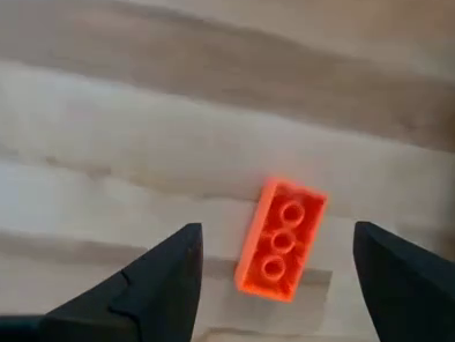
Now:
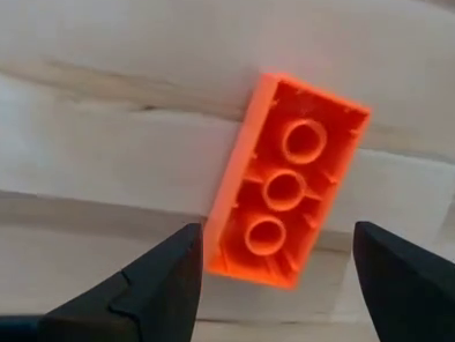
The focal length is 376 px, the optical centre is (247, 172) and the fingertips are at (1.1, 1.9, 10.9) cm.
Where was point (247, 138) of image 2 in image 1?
[261, 213]
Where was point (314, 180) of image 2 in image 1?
[299, 236]
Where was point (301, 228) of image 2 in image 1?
[294, 264]
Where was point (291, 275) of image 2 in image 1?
[290, 294]
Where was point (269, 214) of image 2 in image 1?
[275, 255]
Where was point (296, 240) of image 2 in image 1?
[291, 272]
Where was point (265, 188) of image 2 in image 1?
[272, 240]
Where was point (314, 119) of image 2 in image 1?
[298, 202]
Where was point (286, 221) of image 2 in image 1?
[285, 260]
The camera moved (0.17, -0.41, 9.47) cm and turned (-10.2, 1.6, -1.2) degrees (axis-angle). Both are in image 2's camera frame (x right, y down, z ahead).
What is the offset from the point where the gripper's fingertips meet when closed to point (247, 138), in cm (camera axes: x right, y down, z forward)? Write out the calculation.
In image 1: (261, 213)
Lens distortion: small
With the camera's turn undone = (261, 213) rotated by (10.2, -1.6, 1.2) degrees = (250, 146)
Shift in y = 146 − 138 = 8 px, too small to triangulate
Depth ≈ 12.1 cm
Right of the camera = (x − centre x) × depth ÷ focal length = (247 − 247) × 12.1 ÷ 376 = 0.0 cm
Down from the camera = (y − centre y) × depth ÷ focal length = (138 − 172) × 12.1 ÷ 376 = -1.1 cm
Offset = (right, down, depth) − fingertips = (0.0, -1.1, 12.1) − (1.1, 1.9, 10.9) = (-1.1, -3.0, 1.2) cm
Is that point where the fingertips would close? no
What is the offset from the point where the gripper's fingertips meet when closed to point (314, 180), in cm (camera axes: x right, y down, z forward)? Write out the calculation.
In image 1: (299, 236)
Lens distortion: small
With the camera's turn undone = (299, 236) rotated by (10.2, -1.6, 1.2) degrees = (287, 169)
Shift in x = 287 − 314 = -27 px
Pixels from centre = 287 − 247 = 40 px
Depth = (focal length × move right − pixels from centre × move ahead) ÷ shift = (376 × 0.17 − 40 × 9.47) ÷ (-27) = (63.92 − 378.8) ÷ (-27) = -314.88 ÷ (-27) = 11.7 cm
Right of the camera = (x − centre x) × depth ÷ focal length = (314 − 247) × 11.7 ÷ 376 = 2.1 cm
Down from the camera = (y − centre y) × depth ÷ focal length = (180 − 172) × 11.7 ÷ 376 = 0.2 cm
Offset = (right, down, depth) − fingertips = (2.1, 0.2, 11.7) − (1.1, 1.9, 10.9) = (1.0, -1.7, 0.8) cm
Is that point where the fingertips would close? maybe
